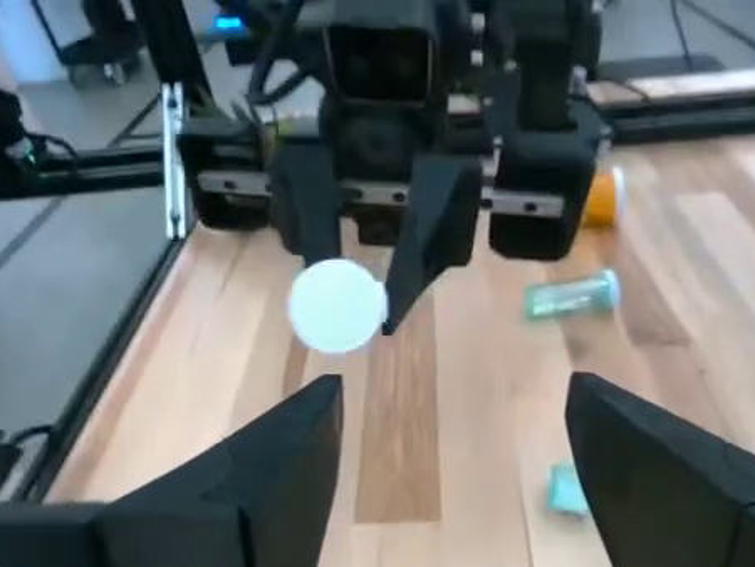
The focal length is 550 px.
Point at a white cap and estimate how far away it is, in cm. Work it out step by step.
Pixel: (338, 301)
Edge pixels: (301, 340), (369, 272)
Size in pixels = sqrt((369 - 301)**2 + (340 - 272)**2) = 96 px
Physical size ~ 2.7 cm
Depth = focal length * physical size / size in pixels = 550 * 2.7 / 96 = 15.5 cm
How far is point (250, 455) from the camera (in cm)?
7.1
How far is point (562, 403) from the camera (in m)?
0.331
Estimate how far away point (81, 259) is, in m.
2.070
